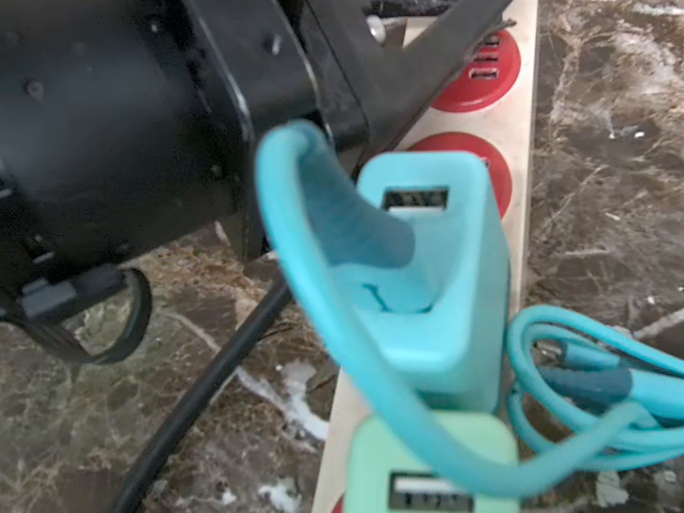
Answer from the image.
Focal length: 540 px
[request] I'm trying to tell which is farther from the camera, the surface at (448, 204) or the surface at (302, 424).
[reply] the surface at (302, 424)
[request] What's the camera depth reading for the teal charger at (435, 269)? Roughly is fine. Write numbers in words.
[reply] ninety millimetres
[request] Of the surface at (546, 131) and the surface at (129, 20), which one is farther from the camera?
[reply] the surface at (546, 131)
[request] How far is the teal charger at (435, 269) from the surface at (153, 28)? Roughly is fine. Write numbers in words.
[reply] sixty-eight millimetres
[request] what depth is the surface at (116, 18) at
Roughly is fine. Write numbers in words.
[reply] one hundred seven millimetres
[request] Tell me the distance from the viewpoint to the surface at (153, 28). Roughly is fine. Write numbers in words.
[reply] one hundred eight millimetres
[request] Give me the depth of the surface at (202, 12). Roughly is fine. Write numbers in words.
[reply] eighty-six millimetres
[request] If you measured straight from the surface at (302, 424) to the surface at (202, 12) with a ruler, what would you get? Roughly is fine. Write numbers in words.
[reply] one hundred nineteen millimetres
